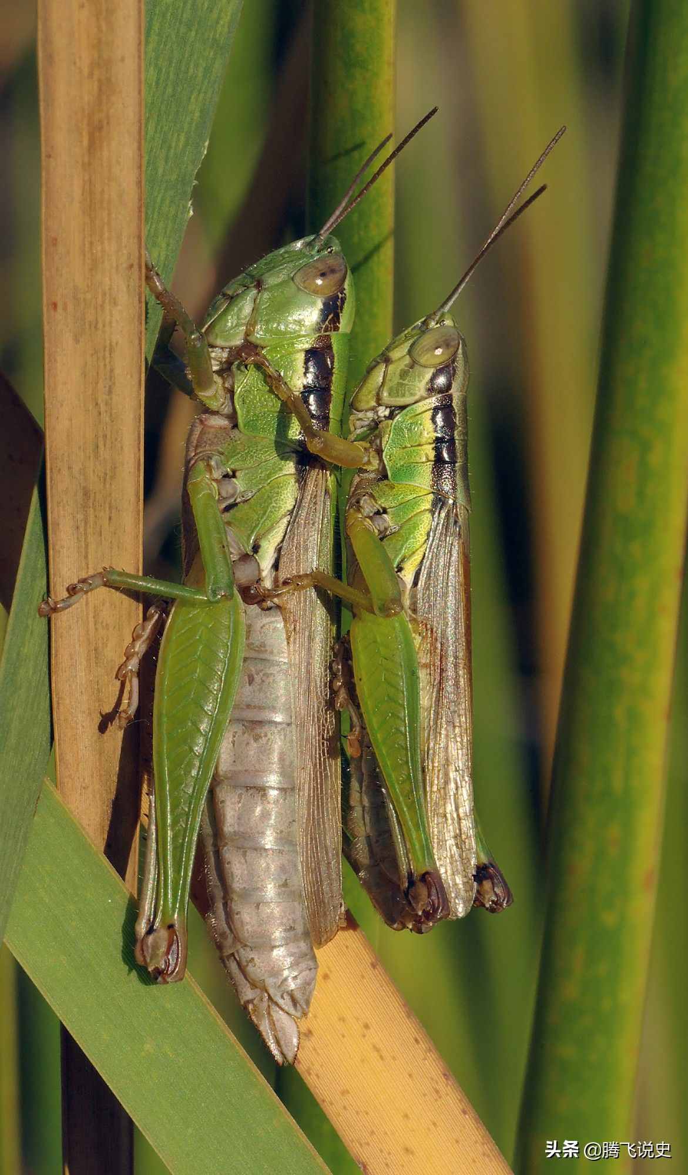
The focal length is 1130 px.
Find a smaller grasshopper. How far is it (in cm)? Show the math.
Pixel: (415, 626)
Edges: (409, 926), (561, 133)
Apparent span = √((561 − 409)² + (926 − 133)²) = 807 px
Actual span ≈ 3.3 cm
Depth = focal length × actual span / apparent span = 1130 × 3.3 / 807 = 4.6 cm
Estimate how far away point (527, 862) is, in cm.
5.2
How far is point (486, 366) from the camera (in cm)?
5.3
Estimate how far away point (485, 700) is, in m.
0.053
